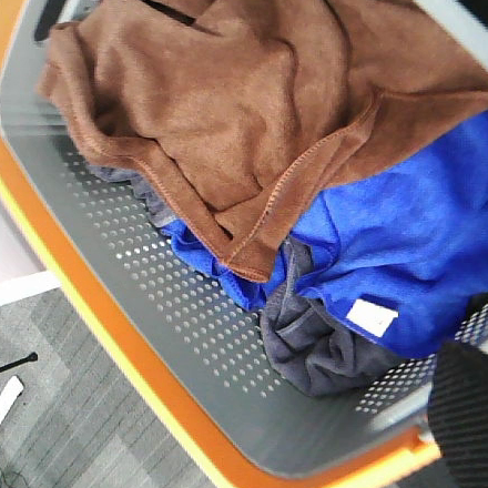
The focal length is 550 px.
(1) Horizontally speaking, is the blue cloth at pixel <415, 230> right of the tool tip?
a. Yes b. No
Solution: a
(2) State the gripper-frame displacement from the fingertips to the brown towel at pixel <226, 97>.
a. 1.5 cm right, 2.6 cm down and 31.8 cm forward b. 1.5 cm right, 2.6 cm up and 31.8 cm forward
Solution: b
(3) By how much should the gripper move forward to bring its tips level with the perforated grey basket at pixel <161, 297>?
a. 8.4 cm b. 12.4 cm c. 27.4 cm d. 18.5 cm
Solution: c
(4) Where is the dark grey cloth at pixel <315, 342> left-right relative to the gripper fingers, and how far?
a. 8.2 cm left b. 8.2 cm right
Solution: b
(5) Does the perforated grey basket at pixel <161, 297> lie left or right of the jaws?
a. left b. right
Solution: a
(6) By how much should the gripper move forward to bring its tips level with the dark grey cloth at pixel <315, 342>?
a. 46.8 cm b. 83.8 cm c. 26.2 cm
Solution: c
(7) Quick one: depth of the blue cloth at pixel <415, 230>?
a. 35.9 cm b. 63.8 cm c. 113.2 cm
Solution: a
